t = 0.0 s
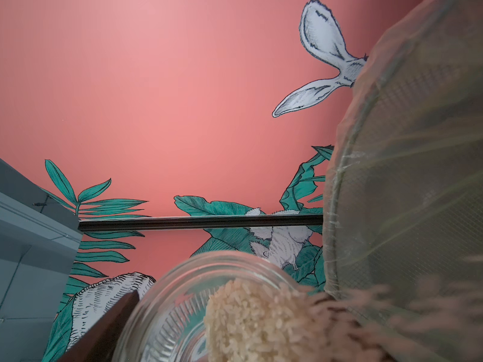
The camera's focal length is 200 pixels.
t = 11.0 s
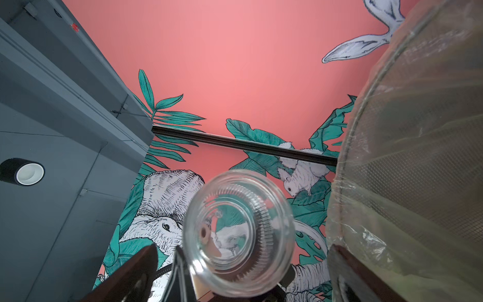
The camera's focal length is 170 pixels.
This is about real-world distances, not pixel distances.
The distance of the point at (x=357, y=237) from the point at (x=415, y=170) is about 0.108 meters.
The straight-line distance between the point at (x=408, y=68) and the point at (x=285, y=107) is 0.404 meters.
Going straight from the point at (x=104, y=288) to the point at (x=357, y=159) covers 0.266 meters.
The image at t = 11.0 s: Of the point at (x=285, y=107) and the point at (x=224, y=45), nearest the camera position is the point at (x=224, y=45).
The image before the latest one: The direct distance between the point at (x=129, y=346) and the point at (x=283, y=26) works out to 0.329 meters.
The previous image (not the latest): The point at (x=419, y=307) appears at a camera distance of 0.169 meters.
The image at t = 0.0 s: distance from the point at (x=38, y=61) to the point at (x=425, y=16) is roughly 0.452 meters
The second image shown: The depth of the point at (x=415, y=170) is 0.210 meters.
